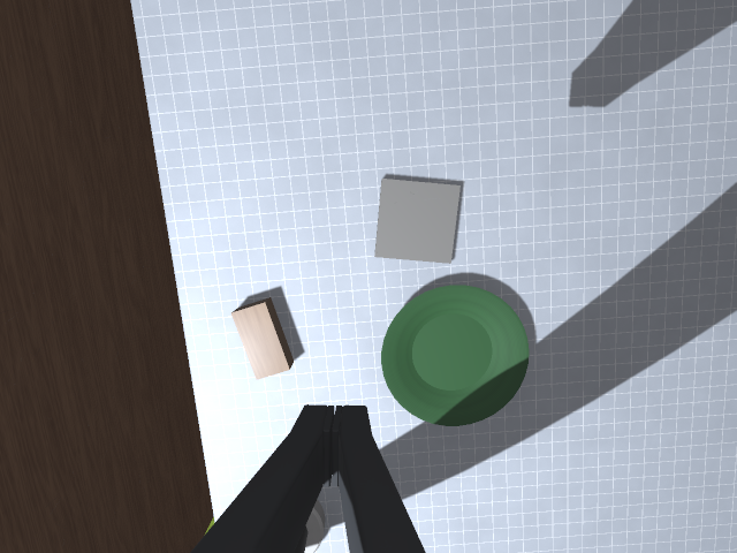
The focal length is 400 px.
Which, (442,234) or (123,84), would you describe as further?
(123,84)

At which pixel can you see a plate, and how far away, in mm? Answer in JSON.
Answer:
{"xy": [455, 355], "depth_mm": 442}

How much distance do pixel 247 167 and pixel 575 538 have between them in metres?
0.577

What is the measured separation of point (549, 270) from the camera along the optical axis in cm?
43.1

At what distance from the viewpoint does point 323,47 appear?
1.294ft

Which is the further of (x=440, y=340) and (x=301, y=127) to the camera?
(x=440, y=340)

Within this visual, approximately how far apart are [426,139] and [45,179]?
21.74 inches

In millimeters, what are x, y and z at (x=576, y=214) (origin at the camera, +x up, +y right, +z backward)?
(65, 220, -422)

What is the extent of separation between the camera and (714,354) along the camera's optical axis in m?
0.448

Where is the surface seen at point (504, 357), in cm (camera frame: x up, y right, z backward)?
(-8.9, 14.9, -43.6)

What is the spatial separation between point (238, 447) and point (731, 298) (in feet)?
1.892

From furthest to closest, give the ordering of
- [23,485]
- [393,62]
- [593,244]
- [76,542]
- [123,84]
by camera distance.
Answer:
[123,84], [76,542], [23,485], [593,244], [393,62]

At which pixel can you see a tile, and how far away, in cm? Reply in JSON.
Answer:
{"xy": [417, 220], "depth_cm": 41.4}

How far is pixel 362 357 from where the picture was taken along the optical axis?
44.6 cm

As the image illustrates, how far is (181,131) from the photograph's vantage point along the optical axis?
406mm

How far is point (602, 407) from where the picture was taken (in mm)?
457

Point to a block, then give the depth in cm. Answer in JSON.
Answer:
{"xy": [263, 338], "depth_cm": 41.6}

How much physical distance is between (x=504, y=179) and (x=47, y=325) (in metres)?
0.633

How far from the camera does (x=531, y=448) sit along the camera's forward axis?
0.465 meters

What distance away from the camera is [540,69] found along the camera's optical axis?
1.308 feet
